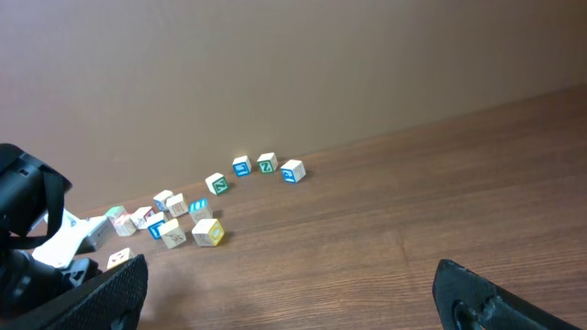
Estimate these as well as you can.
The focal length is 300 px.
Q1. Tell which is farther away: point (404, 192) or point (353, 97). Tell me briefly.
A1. Of point (404, 192) and point (353, 97), the one with the larger depth is point (353, 97).

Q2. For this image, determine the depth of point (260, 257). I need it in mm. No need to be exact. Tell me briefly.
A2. Point (260, 257) sits 388mm from the camera.

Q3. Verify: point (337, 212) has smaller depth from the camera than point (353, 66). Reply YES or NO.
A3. YES.

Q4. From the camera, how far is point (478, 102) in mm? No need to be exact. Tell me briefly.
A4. Seen from the camera, point (478, 102) lies at a depth of 579mm.

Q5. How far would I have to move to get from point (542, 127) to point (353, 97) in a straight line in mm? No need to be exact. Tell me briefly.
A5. Measured in 3D, the distance from point (542, 127) to point (353, 97) is 307mm.

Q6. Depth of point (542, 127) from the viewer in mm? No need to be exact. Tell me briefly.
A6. Point (542, 127) has a depth from the camera of 463mm.

